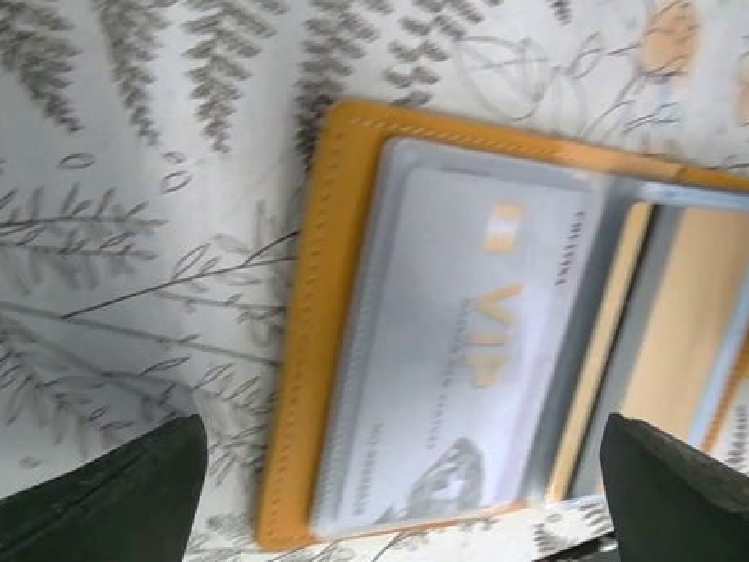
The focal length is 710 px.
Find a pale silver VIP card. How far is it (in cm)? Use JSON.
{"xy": [477, 244], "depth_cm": 15.4}
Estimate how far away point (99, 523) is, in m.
0.097
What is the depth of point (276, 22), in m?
0.127
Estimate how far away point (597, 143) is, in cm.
17.2
